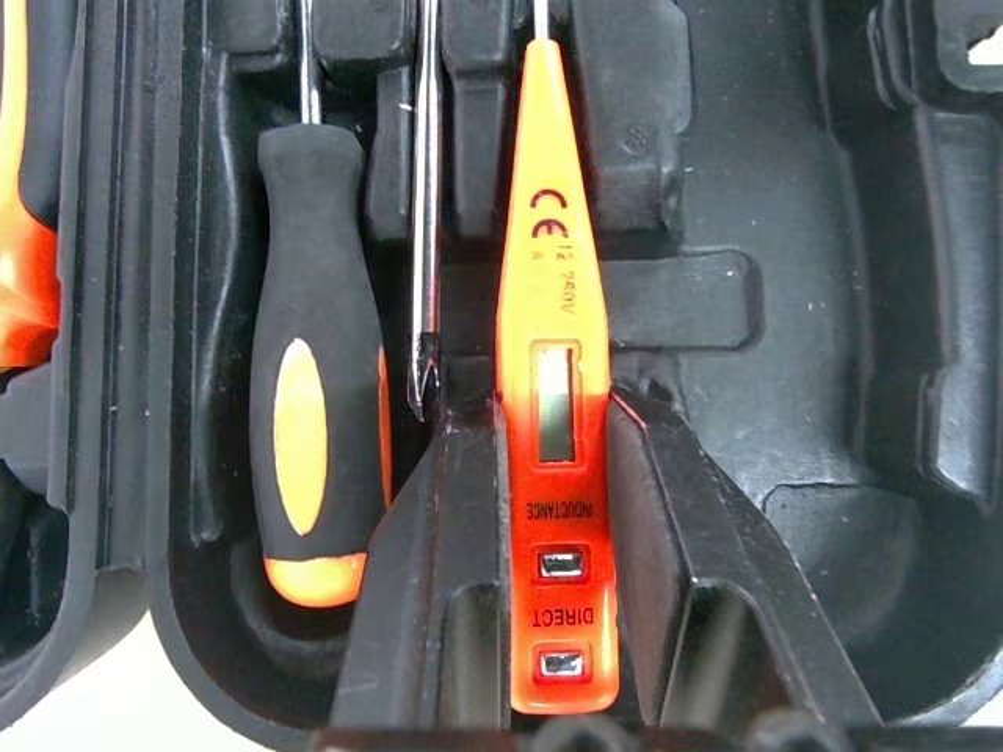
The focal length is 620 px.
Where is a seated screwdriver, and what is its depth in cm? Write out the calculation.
Pixel: (318, 423)
Opposite edges: (320, 68), (320, 607)
Apparent size = 607 - 68 = 539 px
Real size: about 9.5 cm
Depth = focal length * real size / apparent size = 620 * 9.5 / 539 = 10.9 cm
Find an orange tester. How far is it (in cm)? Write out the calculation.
Pixel: (547, 394)
Opposite edges: (498, 358), (609, 355)
Apparent size = sqrt((609 - 498)^2 + (358 - 355)^2) = 111 px
Real size: about 1.7 cm
Depth = focal length * real size / apparent size = 620 * 1.7 / 111 = 9.5 cm
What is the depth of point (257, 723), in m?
0.09
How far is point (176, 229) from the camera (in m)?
0.10
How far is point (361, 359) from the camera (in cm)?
10.2
